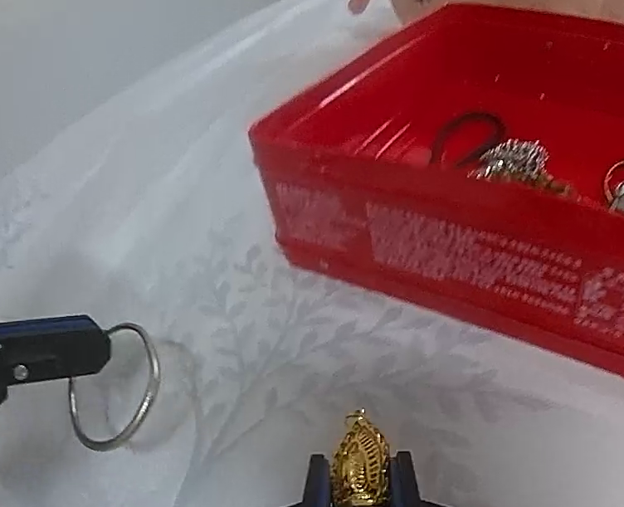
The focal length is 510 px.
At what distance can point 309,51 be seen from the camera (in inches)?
19.27

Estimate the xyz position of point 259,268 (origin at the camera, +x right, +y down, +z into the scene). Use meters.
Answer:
(-0.025, 0.007, 0.246)

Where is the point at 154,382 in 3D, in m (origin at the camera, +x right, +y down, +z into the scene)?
(-0.068, 0.053, 0.206)

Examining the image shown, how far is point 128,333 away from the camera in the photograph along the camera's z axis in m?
0.233

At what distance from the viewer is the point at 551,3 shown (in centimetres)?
37.7

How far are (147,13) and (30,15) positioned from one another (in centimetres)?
32.5

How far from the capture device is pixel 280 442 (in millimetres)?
171

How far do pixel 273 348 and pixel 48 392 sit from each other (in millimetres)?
116

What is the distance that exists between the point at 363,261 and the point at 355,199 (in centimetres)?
3.1

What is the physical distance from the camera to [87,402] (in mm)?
206

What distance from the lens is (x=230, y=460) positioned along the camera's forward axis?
0.169 metres

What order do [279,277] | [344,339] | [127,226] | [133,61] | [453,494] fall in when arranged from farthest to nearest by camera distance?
[133,61]
[127,226]
[279,277]
[344,339]
[453,494]

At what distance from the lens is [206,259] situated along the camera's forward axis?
26.1cm

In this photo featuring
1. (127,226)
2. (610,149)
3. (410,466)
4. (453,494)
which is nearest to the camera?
(410,466)

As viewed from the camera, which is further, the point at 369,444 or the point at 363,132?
the point at 363,132

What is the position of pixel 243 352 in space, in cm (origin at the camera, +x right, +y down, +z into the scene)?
(-2.9, 4.0, 20.7)

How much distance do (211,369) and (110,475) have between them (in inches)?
2.39

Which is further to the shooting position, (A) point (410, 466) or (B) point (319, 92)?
(B) point (319, 92)

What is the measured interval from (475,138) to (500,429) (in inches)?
7.80

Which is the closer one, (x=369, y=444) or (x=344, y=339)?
(x=369, y=444)

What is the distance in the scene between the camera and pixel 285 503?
0.500 ft

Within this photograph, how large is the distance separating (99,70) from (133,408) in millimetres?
1165

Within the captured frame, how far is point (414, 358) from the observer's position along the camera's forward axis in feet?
0.610
